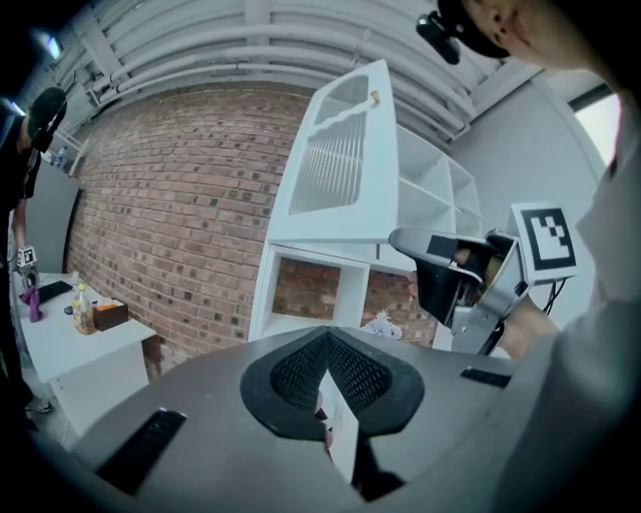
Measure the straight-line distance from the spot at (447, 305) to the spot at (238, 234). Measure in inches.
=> I'd say 29 in.
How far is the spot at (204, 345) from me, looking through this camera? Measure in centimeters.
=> Looks like 56 cm.
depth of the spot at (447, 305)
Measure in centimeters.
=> That's 14 cm.
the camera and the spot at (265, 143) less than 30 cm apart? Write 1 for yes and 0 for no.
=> 0
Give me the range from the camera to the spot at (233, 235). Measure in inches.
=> About 25 in.
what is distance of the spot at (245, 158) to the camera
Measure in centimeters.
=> About 66 cm.
